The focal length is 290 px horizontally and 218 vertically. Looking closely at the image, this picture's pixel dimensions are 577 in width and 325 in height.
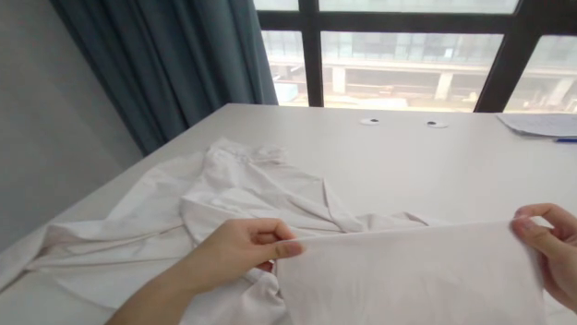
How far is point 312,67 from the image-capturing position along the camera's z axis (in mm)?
1427

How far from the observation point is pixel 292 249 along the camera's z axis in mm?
260

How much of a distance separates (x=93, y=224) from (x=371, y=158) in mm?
539

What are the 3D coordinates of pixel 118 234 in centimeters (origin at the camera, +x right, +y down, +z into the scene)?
(-25.1, 14.8, 46.4)

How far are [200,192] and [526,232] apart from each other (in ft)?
1.607

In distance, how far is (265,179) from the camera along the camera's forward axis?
59.9cm

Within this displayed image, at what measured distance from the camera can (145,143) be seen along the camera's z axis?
1.530m

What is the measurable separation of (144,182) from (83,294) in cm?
29.4

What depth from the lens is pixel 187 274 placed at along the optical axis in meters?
0.231

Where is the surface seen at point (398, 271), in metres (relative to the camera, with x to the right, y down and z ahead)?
(0.098, 0.128, 0.225)

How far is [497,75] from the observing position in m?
1.199

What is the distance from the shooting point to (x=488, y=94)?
4.094ft

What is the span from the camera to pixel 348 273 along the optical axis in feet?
0.778

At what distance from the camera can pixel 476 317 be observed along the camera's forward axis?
0.630ft

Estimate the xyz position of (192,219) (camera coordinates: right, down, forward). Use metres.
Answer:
(-0.144, 0.118, 0.460)
